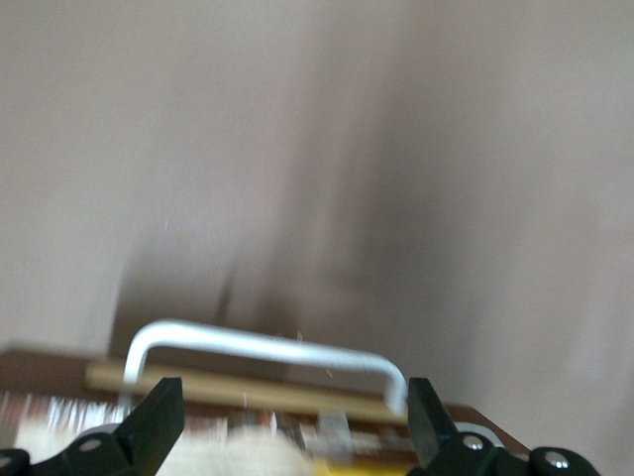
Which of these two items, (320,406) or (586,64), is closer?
(320,406)

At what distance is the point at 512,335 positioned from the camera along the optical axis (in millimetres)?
418

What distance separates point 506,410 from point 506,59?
1.243 feet

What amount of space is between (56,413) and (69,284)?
0.198 meters

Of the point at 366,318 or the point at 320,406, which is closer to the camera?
the point at 320,406

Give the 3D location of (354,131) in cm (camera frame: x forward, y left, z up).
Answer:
(38.3, -3.4, 11.1)

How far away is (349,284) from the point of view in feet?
1.275

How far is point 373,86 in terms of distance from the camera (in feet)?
1.259

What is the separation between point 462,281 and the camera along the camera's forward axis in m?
0.408

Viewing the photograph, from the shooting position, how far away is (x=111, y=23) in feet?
1.126

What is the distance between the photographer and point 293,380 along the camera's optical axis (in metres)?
0.383

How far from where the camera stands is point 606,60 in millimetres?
423

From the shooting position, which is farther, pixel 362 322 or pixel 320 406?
pixel 362 322

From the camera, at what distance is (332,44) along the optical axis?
0.375 meters

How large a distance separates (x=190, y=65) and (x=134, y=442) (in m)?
0.335

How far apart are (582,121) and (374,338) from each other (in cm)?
33.2

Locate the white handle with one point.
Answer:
(265, 349)

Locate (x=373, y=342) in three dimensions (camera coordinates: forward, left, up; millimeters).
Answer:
(395, -55, -103)
